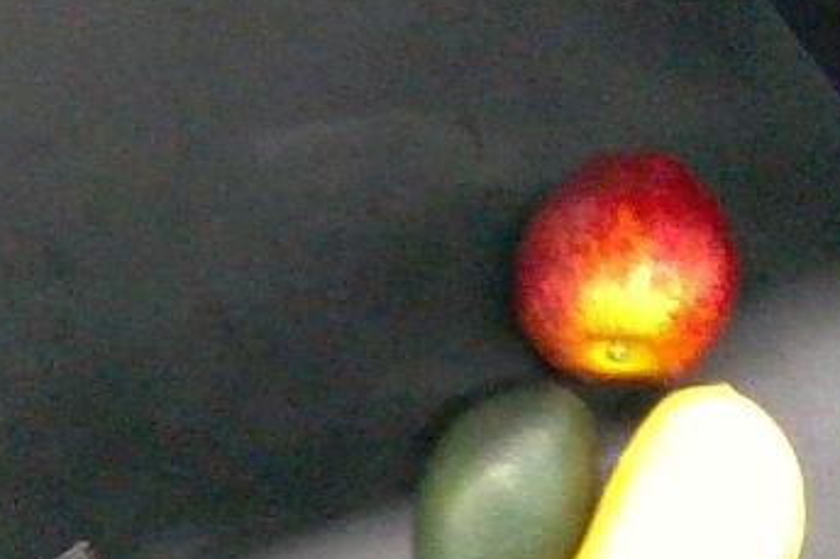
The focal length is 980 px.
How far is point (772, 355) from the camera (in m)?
0.371
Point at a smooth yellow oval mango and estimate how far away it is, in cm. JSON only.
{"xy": [689, 548], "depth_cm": 30.3}
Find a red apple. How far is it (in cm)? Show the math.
Pixel: (626, 267)
Edge pixels: (626, 155), (626, 379)
Apparent span = 379 - 155 = 224 px
Physical span ≈ 7.9 cm
Distance from the camera = focal length * physical span / apparent span = 980 * 7.9 / 224 = 34.6 cm
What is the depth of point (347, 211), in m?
0.405
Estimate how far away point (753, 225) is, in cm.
39.3
